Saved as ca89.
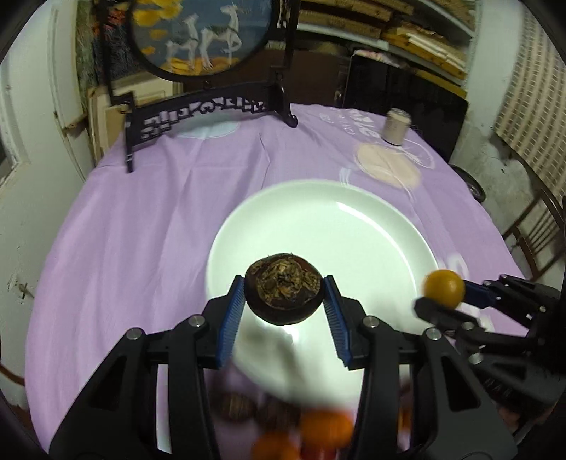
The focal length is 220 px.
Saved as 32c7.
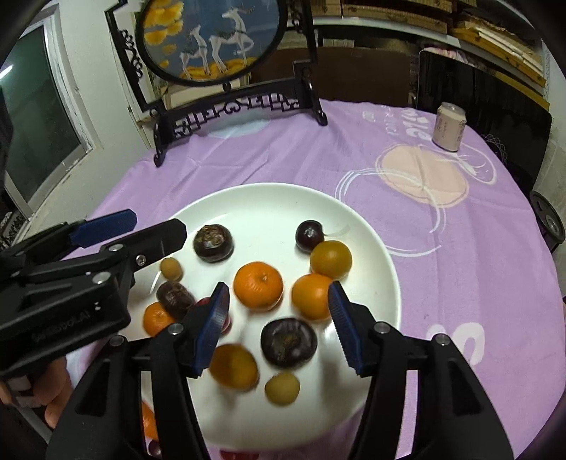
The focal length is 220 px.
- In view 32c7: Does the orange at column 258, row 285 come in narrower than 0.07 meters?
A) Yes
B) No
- A
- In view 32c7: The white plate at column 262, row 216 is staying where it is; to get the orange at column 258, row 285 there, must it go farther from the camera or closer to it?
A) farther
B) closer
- A
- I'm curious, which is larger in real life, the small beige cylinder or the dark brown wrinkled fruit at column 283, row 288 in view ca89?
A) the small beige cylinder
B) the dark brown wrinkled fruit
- A
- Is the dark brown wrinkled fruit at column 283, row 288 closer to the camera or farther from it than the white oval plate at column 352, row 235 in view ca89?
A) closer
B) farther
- A
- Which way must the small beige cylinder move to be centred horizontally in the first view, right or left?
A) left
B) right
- A
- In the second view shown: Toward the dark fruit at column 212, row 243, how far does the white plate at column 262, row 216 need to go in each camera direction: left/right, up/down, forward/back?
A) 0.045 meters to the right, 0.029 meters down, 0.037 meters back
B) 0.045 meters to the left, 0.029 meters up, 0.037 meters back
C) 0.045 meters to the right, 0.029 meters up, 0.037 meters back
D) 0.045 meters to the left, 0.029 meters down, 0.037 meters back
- D
